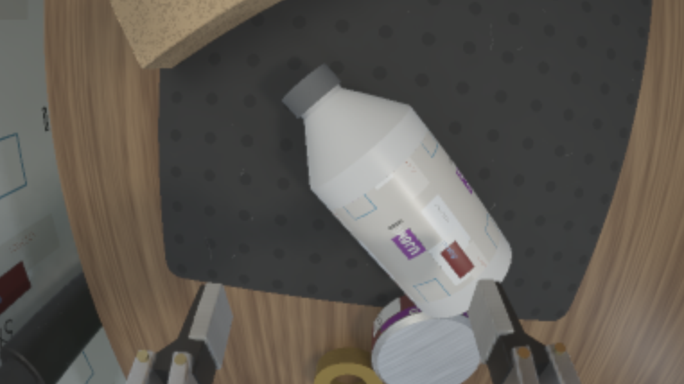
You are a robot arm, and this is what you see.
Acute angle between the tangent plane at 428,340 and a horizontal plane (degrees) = 0
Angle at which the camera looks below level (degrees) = 72
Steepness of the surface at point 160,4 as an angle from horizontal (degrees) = 0
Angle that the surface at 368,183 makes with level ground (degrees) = 6
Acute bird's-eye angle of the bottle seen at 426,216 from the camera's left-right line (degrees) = 50
